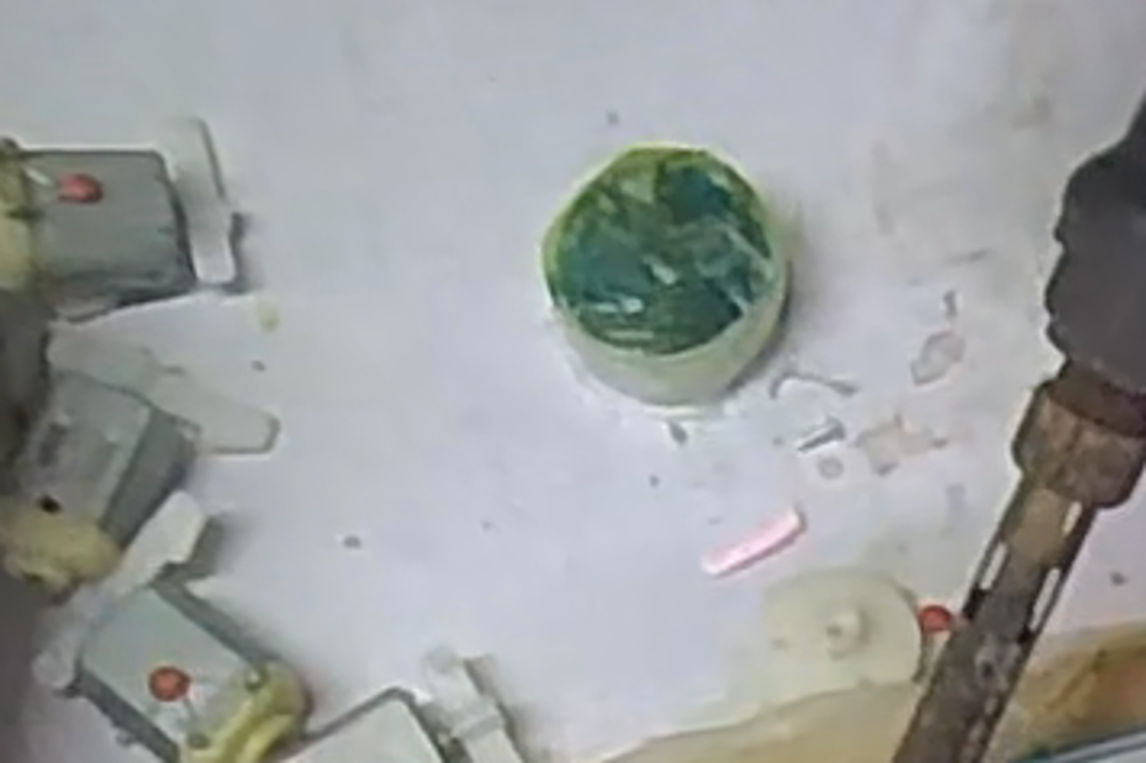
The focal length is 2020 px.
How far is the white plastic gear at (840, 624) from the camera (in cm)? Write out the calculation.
Edges: (756, 633), (924, 633)
Physical span ≈ 2.3 cm
Span in pixels = 924 - 756 = 168 px
Depth = focal length × physical span / span in pixels = 2020 × 2.3 / 168 = 27.7 cm
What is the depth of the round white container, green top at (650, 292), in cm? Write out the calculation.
Edges: (667, 144), (667, 409)
Physical span ≈ 3.8 cm
Span in pixels = 409 - 144 = 265 px
Depth = focal length × physical span / span in pixels = 2020 × 3.8 / 265 = 29.0 cm
